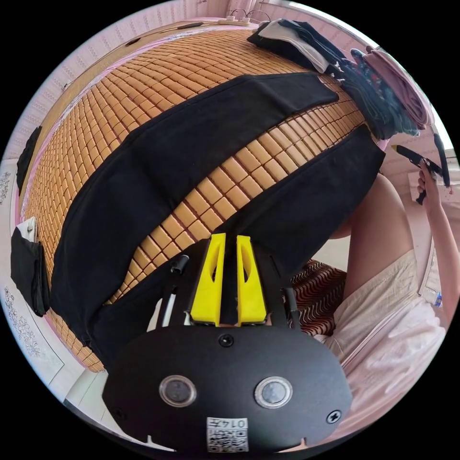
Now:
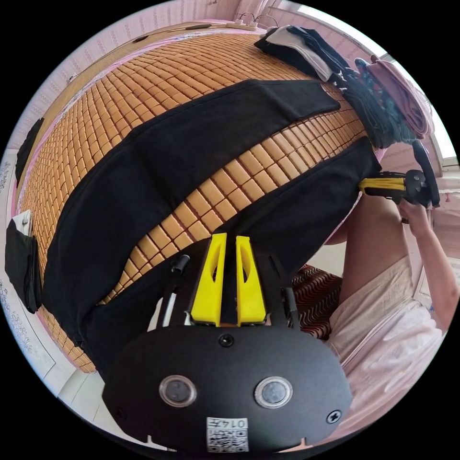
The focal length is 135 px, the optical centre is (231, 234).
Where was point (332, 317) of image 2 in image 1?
[336, 313]
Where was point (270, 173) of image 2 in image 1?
[268, 168]
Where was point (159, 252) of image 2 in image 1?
[161, 252]
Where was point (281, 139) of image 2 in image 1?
[278, 134]
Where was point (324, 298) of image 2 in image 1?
[328, 293]
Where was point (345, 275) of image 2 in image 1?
[349, 270]
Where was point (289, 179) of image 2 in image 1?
[287, 174]
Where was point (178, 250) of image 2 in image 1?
[180, 250]
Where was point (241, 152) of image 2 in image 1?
[238, 149]
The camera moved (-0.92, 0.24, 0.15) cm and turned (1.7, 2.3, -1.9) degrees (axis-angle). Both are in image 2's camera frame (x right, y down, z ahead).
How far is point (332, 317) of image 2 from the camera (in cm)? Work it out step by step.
In image 1: (336, 313)
Lens distortion: too large to triangulate
Depth by eye ≈ 25.8 cm
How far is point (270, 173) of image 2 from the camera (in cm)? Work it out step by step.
In image 1: (268, 168)
Lens distortion: too large to triangulate
Depth by eye ≈ 20.4 cm
